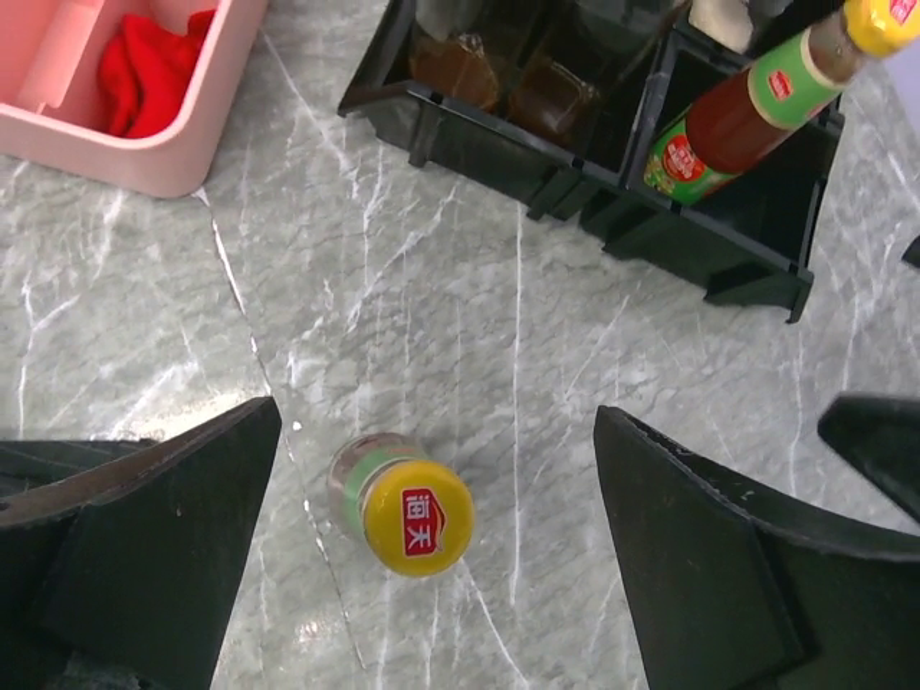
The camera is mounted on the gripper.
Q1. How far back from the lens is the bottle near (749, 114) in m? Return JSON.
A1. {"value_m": 0.295}

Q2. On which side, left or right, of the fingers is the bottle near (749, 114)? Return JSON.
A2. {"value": "right"}

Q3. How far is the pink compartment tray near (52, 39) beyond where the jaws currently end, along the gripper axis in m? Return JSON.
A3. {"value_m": 0.277}

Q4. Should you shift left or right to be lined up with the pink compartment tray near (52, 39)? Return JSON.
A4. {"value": "left"}

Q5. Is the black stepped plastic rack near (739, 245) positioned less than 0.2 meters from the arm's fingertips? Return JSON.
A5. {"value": false}

